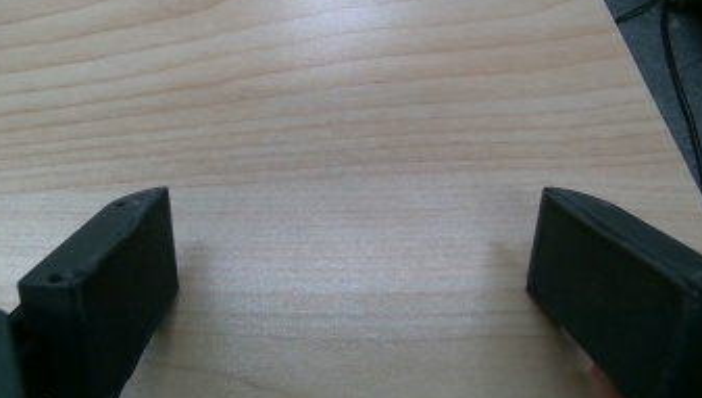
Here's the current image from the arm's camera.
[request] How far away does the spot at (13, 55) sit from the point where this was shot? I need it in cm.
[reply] 12.7 centimeters, roughly.
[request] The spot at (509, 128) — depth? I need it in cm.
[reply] Close to 12.6 centimeters.
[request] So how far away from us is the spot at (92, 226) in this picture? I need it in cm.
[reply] Roughly 7.0 centimeters.
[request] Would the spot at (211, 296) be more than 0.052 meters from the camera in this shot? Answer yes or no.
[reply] Yes
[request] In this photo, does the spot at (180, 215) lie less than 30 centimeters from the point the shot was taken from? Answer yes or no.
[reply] Yes
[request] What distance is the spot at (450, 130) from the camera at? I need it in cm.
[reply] It's 12.5 centimeters away.
